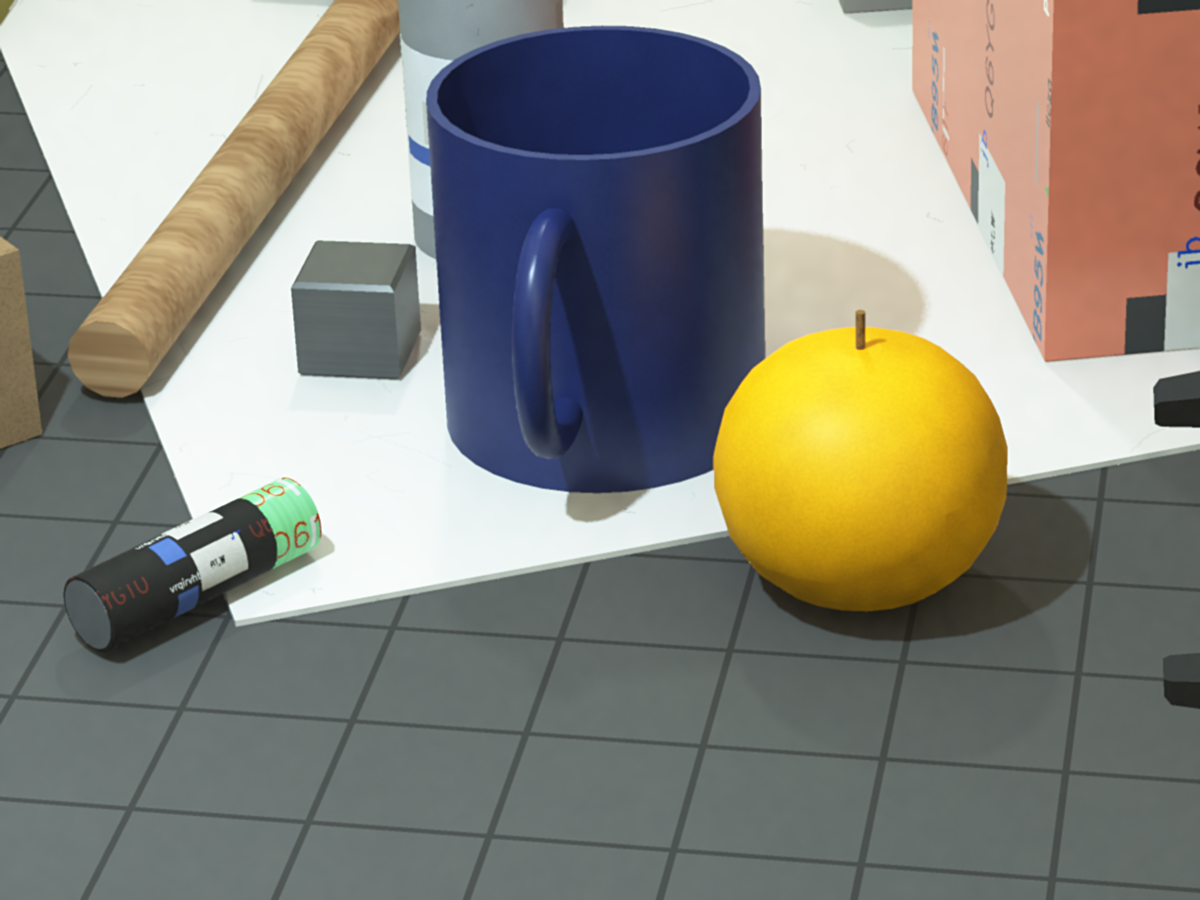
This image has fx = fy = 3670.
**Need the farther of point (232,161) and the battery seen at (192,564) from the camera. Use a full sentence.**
Measured from the camera, the farther of point (232,161) and the battery seen at (192,564) is point (232,161).

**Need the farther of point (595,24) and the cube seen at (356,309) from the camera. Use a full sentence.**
Measured from the camera, the farther of point (595,24) and the cube seen at (356,309) is point (595,24).

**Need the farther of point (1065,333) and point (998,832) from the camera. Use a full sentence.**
Measured from the camera, the farther of point (1065,333) and point (998,832) is point (1065,333).

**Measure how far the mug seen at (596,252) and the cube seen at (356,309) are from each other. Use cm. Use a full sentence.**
A straight line from the mug seen at (596,252) to the cube seen at (356,309) would be 11.2 cm long.

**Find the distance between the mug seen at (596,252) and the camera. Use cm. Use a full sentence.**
In camera coordinates, the mug seen at (596,252) has a depth of 96.8 cm.

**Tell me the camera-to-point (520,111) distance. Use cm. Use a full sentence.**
The camera is separated from point (520,111) by 103.7 cm.

